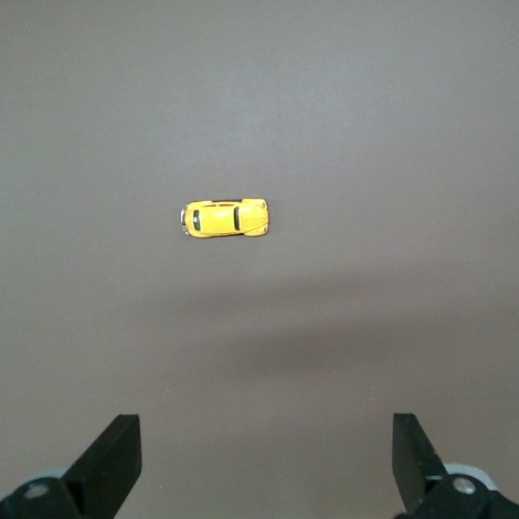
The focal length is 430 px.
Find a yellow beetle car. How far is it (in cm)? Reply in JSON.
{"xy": [236, 215], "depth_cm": 53.5}
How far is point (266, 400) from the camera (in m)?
0.606
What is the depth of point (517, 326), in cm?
59.7
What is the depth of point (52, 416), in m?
0.601
